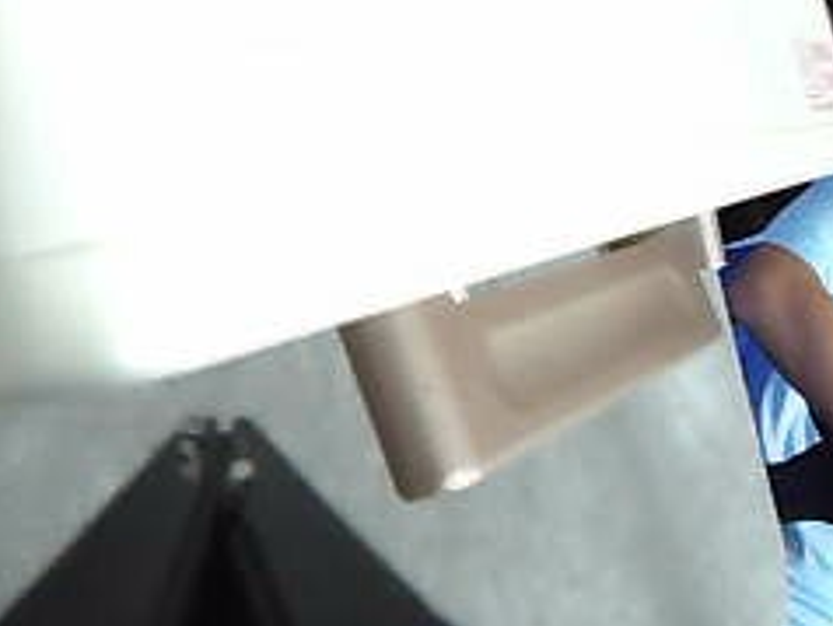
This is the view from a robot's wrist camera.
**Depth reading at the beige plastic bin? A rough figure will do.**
21 centimetres

